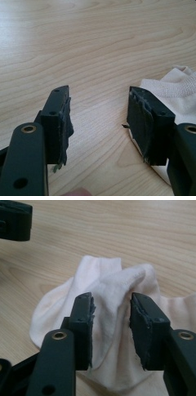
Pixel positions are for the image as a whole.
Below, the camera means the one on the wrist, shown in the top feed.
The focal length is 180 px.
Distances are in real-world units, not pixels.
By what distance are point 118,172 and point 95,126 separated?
0.041 metres

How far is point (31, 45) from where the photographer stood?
187mm

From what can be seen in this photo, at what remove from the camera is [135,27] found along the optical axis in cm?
29.1

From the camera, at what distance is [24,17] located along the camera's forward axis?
21.1 centimetres

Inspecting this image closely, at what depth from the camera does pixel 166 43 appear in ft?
0.957

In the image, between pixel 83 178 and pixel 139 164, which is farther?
pixel 139 164

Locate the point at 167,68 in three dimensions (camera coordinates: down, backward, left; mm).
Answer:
(-40, -249, -94)

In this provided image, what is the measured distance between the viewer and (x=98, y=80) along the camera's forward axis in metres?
0.189

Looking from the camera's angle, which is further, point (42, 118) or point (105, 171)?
point (105, 171)

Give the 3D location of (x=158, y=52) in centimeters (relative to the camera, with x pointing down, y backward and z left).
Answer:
(-6.6, -26.6, -8.8)

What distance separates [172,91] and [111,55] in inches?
3.36

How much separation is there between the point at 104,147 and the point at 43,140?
8.8 cm

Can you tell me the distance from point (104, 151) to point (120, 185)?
27 mm

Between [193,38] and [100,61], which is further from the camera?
[193,38]

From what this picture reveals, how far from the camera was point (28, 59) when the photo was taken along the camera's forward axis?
0.173m

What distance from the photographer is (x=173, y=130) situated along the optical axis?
76mm

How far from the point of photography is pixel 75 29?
0.759 ft

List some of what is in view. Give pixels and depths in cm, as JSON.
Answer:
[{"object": "sock", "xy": [195, 91], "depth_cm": 17.3}]
